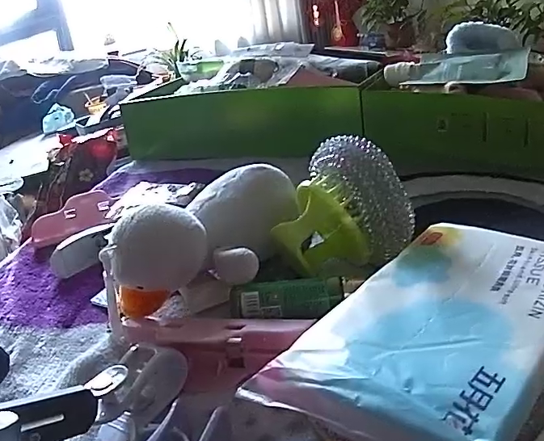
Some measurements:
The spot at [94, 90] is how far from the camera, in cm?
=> 167.9 cm
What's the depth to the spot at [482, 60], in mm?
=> 411 mm
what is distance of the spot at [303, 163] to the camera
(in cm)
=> 45.8 cm
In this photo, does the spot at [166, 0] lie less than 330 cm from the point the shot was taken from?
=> yep
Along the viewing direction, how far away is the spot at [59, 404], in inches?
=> 5.9 in
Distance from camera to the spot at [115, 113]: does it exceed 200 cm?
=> nope
